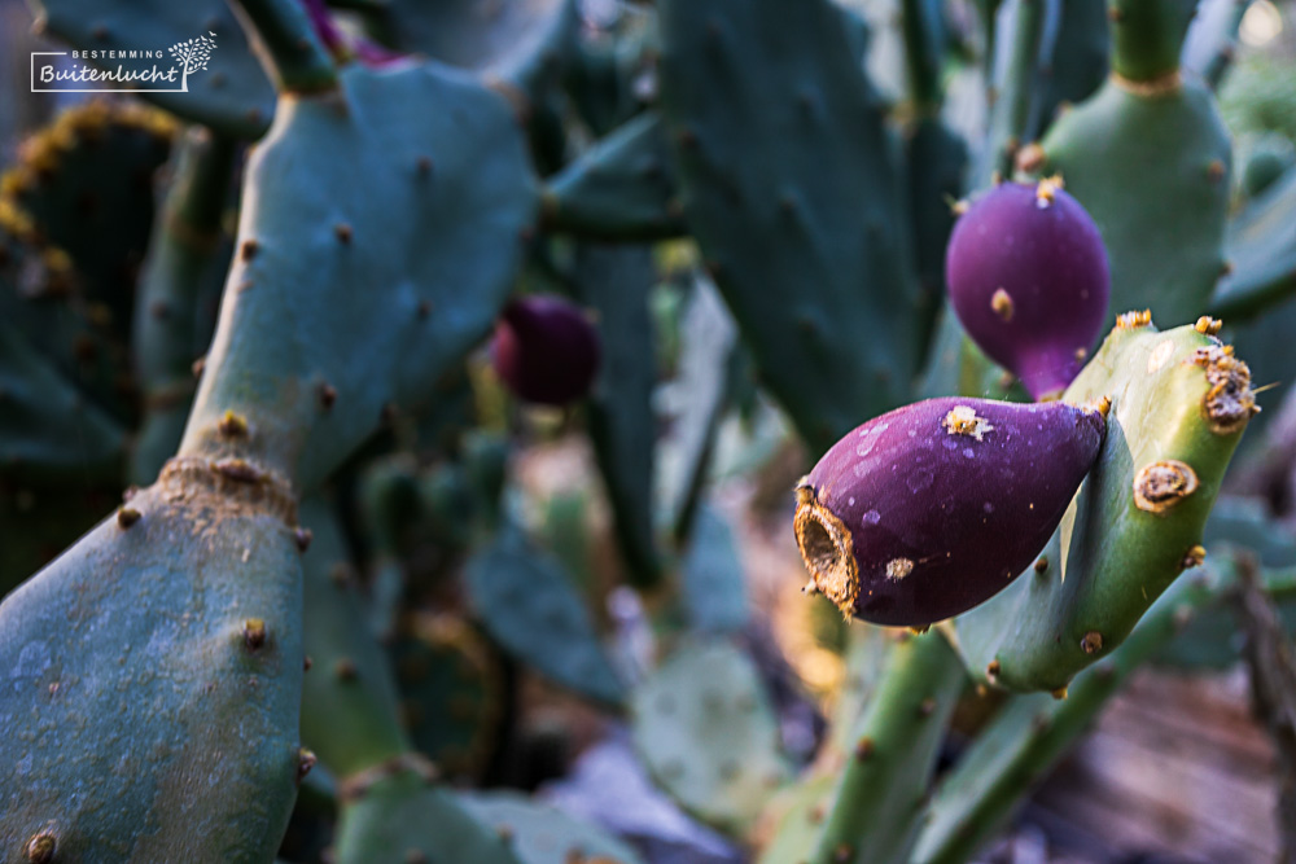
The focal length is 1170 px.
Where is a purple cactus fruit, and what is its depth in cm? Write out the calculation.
Pixel: (940, 504)
Edges: (808, 566), (1103, 424)
Apparent span = √((1103 − 808)² + (566 − 424)²) = 327 px
True span ≈ 5.4 cm
Distance = focal length × true span ÷ apparent span = 1170 × 5.4 ÷ 327 = 19.3 cm
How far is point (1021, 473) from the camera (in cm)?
19.4
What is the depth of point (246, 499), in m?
0.28
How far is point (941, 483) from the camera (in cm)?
19.1
